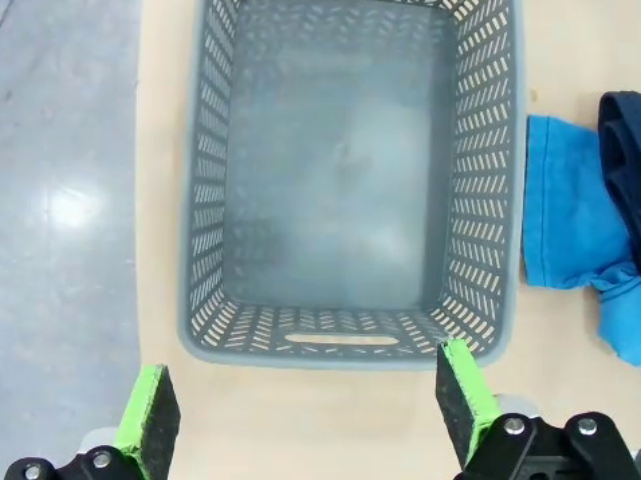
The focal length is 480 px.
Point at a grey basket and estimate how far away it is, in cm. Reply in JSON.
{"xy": [352, 231], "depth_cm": 42.4}
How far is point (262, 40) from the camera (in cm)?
41.1
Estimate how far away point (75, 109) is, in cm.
125.8
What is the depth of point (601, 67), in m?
0.429
